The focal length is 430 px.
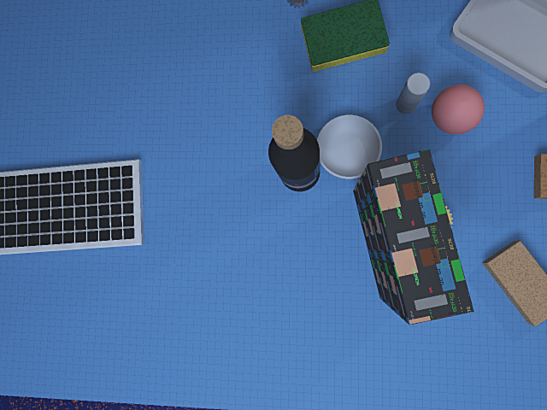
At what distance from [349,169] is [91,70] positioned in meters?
0.44

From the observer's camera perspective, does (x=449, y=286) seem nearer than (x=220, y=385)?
Yes

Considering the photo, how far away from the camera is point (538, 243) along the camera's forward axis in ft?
1.95

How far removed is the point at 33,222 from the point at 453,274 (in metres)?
0.60

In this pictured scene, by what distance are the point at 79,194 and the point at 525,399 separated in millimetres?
694

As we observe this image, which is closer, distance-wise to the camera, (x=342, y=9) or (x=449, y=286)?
(x=449, y=286)

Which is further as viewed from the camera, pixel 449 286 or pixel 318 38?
pixel 318 38

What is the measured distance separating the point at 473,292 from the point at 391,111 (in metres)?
0.28

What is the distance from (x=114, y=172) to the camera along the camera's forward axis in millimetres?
655

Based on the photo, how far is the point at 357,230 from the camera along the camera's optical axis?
2.045ft

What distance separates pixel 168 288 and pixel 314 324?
0.729 feet

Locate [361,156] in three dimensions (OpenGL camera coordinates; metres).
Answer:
(0.127, 0.070, -0.629)

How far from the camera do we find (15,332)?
66.6cm

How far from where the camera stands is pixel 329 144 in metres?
0.64

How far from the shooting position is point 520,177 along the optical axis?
605 mm

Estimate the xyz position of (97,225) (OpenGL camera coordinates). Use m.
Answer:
(-0.265, -0.030, -0.650)

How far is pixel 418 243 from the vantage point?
0.41 metres

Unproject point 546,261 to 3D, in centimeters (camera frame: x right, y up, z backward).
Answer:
(37.3, -7.8, -59.1)

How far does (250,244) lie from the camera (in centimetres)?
63.9

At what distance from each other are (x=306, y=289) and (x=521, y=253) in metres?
0.29

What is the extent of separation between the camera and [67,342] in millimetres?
656
